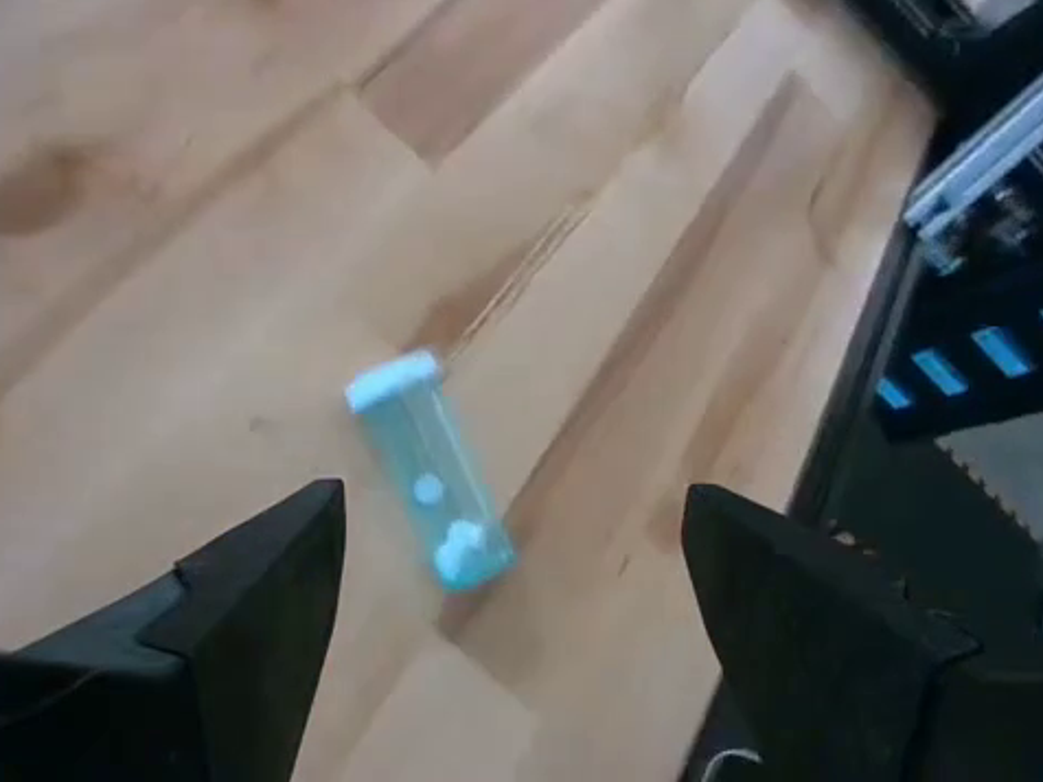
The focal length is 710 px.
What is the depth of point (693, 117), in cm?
31.4
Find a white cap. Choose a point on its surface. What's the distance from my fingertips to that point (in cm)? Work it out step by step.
Where the fingertips would meet: at (530, 517), depth ≈ 11.0 cm
White cap: at (388, 377), depth ≈ 19.7 cm
Ahead = object depth - fingertip depth = 19.7 - 11.0 = 8.7 cm
Right of the fingertips ≈ -3.1 cm
Down from the fingertips ≈ -2.3 cm
Straight-line distance = √(ahead² + right² + down²) = √(8.7² + (-3.1)² + (-2.3)²) = 9.5 cm
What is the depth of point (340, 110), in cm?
23.3
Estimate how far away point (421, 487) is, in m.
0.200
